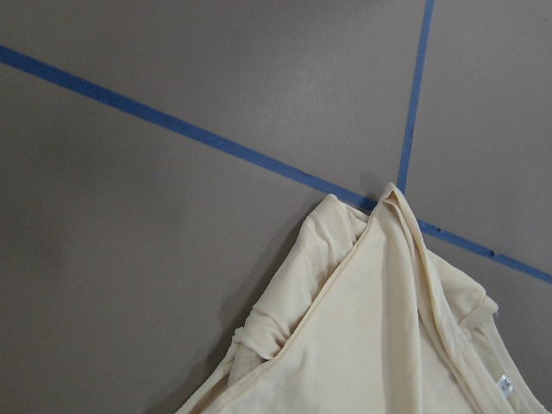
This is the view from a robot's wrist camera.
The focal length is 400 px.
The surface at x=352, y=158 from the surface at x=332, y=325, distance in mm? Digits only.

135

How far does the camera sit from the surface at x=352, y=158 in mm? Digits only.

332

What is the distance between the camera and the surface at x=296, y=128 in mm? Digits only.

310

What depth does the camera see the surface at x=116, y=89 at in mm? Digits only.

254

